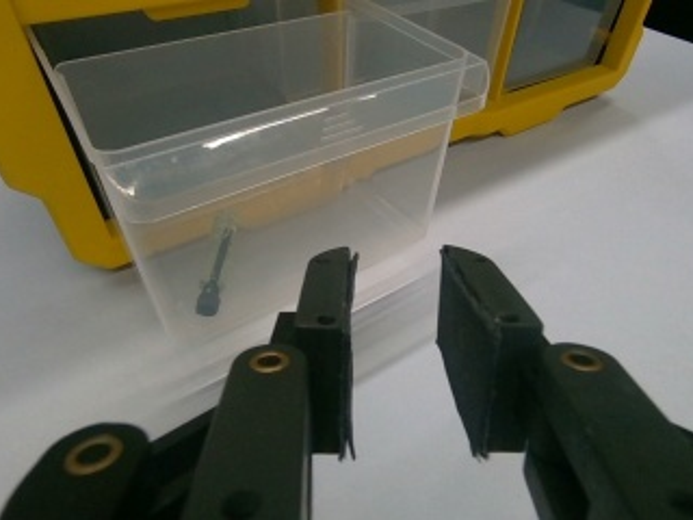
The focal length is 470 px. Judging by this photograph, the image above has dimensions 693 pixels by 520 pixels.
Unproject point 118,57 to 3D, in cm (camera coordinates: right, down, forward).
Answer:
(-7.6, -6.7, 15.5)

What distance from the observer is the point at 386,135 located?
0.443 ft

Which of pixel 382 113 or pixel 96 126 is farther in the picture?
pixel 96 126

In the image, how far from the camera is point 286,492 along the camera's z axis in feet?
0.163

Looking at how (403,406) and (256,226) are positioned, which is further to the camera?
(403,406)

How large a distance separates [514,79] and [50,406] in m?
0.312

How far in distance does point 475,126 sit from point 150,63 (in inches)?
7.88

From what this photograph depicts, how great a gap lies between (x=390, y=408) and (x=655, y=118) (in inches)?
12.57

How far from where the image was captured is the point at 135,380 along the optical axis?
0.593 feet

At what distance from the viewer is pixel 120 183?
0.332 feet

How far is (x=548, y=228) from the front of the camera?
0.832 ft

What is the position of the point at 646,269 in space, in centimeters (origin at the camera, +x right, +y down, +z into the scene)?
(15.0, 0.5, 23.4)

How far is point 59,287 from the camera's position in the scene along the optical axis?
213 millimetres

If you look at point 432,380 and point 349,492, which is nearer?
point 349,492

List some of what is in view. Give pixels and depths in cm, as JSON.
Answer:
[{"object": "drawer", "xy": [267, 163], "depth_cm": 11.9}, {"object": "small dark screw", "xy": [215, 280], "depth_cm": 15.7}]

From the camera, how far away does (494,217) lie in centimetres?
25.8

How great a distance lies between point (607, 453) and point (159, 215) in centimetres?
9.7

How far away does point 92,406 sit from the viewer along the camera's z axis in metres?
0.173
